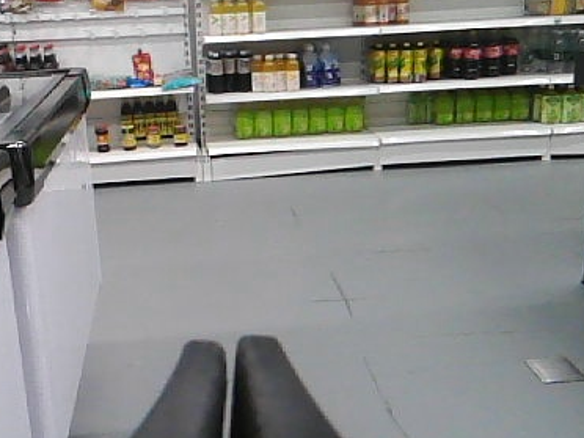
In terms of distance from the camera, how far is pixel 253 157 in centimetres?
400.2

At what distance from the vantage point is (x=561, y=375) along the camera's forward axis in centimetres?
208.3

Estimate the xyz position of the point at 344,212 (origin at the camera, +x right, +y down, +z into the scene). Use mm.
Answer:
(230, -28, 3441)

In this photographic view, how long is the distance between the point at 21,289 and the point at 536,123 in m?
3.739

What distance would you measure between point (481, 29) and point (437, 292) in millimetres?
2189

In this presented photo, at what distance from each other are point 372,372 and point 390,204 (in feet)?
4.982

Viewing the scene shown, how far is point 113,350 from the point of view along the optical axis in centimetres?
223.5

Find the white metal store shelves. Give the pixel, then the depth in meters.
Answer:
(441, 24), 4.063 meters

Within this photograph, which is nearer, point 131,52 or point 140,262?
point 140,262

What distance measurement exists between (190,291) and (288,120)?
1.743 metres

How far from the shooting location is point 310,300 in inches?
100.55

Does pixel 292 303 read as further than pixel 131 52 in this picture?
No

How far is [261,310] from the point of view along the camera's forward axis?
8.169 feet

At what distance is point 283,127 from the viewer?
164.26 inches

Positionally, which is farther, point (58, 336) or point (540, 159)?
point (540, 159)

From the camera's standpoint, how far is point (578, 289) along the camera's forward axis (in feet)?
8.582

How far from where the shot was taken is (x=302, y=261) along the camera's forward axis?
2902 millimetres

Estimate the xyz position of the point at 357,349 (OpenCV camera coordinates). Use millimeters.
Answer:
(183, 370, 2235)
